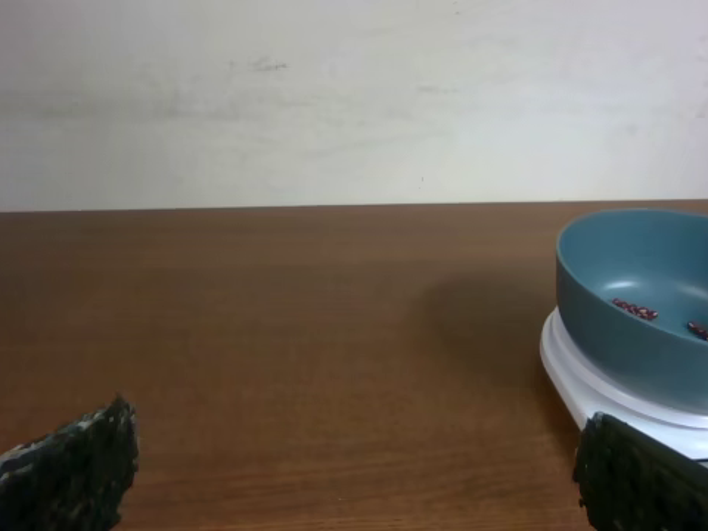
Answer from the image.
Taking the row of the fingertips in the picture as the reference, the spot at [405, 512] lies below it.
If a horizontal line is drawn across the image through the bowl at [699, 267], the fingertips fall below it.
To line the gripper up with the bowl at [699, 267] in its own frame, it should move 254 millimetres right and 87 millimetres down.
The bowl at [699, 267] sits 369 millimetres from the gripper's fingertips.
